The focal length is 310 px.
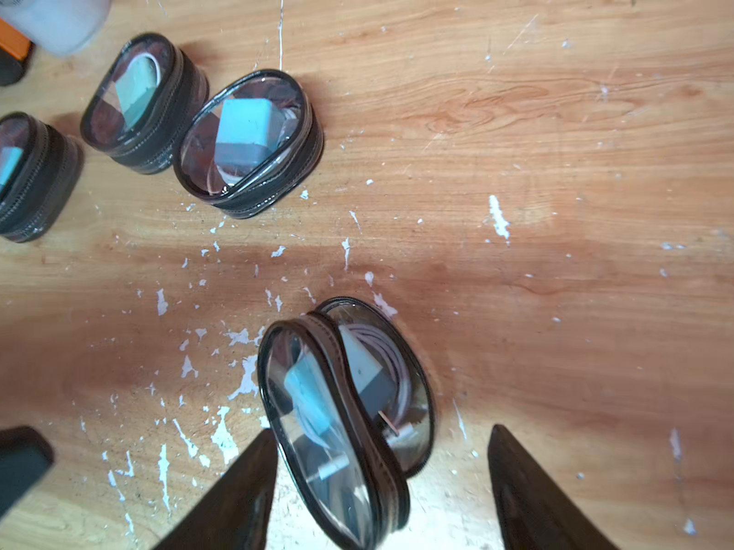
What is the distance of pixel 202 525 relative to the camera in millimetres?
64

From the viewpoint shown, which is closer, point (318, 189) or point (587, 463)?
point (587, 463)

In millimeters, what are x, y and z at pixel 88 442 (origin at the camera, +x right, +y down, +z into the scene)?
(-203, 115, 241)

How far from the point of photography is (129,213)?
28.0 cm

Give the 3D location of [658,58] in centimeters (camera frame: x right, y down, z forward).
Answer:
(18.7, -12.9, 18.3)

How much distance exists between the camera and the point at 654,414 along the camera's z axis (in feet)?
0.492

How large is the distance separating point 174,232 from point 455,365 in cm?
24.0

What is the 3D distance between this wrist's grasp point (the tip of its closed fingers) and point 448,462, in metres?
0.099

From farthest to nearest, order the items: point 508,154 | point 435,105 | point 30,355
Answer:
1. point 30,355
2. point 435,105
3. point 508,154

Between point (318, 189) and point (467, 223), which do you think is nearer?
point (467, 223)

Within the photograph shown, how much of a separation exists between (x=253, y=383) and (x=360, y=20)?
0.281 meters

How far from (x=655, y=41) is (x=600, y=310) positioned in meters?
0.171

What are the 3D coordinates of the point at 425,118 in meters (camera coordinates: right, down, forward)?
(0.043, -0.107, 0.220)

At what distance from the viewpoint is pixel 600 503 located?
0.150 m

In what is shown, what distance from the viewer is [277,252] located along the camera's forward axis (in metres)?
0.231

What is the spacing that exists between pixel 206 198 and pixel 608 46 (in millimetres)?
288

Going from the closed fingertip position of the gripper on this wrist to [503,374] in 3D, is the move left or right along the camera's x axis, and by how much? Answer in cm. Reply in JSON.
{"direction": "right", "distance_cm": 7.2}

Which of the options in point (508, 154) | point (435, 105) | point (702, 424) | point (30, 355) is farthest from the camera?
point (30, 355)

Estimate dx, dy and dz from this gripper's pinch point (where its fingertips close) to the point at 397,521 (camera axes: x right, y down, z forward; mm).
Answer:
(5, 35, 17)

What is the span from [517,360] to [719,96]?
0.191 m

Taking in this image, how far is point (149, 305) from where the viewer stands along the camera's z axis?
25.3 centimetres

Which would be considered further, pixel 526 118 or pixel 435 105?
pixel 435 105

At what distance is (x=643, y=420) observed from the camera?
0.151 meters

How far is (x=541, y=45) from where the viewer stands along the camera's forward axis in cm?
20.7

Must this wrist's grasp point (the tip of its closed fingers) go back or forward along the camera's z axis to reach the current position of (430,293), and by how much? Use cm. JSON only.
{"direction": "forward", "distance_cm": 9.8}

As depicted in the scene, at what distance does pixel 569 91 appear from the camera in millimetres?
195

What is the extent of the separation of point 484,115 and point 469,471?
0.690 ft
